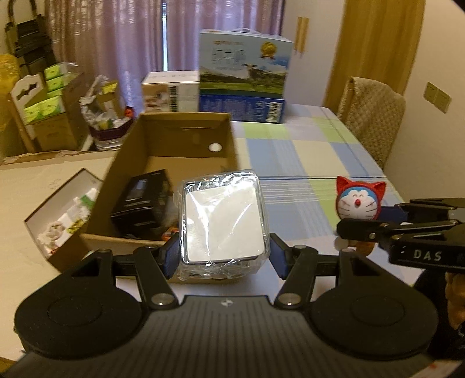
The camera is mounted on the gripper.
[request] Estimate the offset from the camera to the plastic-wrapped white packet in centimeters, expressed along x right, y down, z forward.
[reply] (-0.2, 2.5, 14.4)
